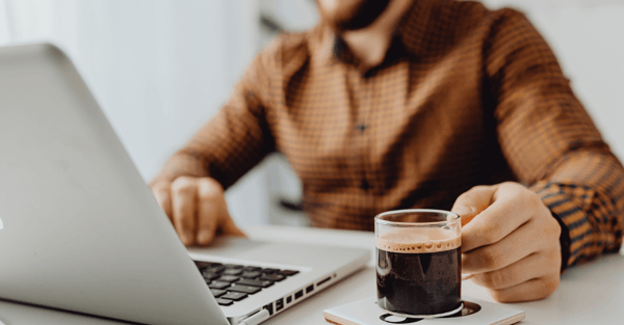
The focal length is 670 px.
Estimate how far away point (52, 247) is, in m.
0.527
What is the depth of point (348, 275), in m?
0.686
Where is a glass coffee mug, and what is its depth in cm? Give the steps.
Location: (418, 263)
Edge pixels: (414, 209), (423, 317)
Span in pixels = √((423 − 414)² + (317 − 209)²) = 108 px
True span ≈ 8.8 cm
Distance from the camera = focal length × true span / span in pixels = 670 × 8.8 / 108 = 54.6 cm
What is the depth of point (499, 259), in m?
0.569
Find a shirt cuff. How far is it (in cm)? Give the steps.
Location: (559, 214)
Edge pixels: (550, 183), (572, 262)
Span in pixels = √((572 − 550)² + (262 − 183)²) = 82 px
True span ≈ 8.3 cm
Distance from the camera = focal length × true span / span in pixels = 670 × 8.3 / 82 = 67.8 cm
